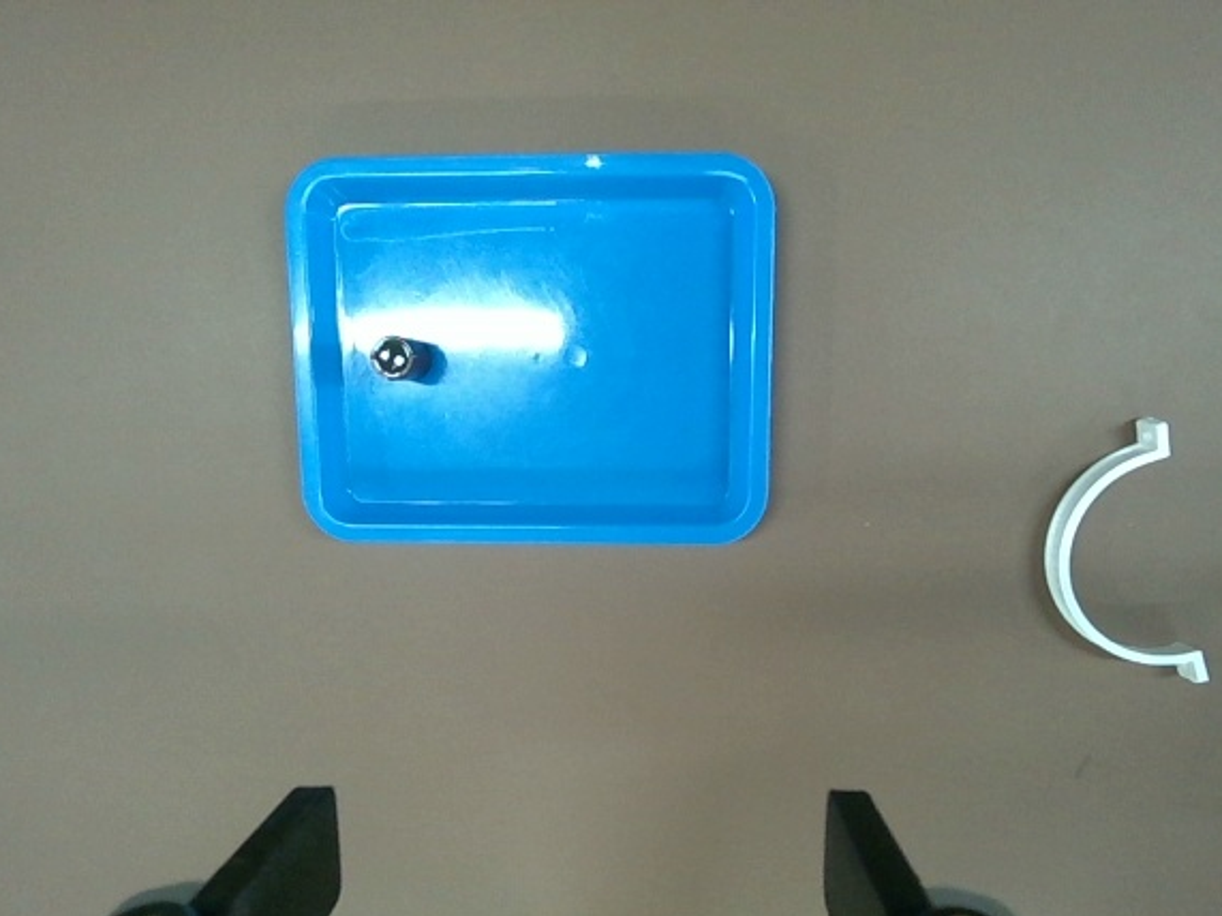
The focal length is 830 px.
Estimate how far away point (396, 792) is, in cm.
65.8
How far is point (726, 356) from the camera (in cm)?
59.5
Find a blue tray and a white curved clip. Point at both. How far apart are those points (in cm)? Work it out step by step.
Blue tray: at (587, 294), depth ≈ 59.1 cm
White curved clip: at (1152, 433), depth ≈ 57.5 cm
Difference across the image ≈ 40.8 cm
Depth difference = 59.1 - 57.5 = 1.6 cm
Total distance = sqrt(difference across the image^2 + depth difference^2) = sqrt(40.8^2 + 1.6^2) = 40.8 cm
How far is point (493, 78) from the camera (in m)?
0.570
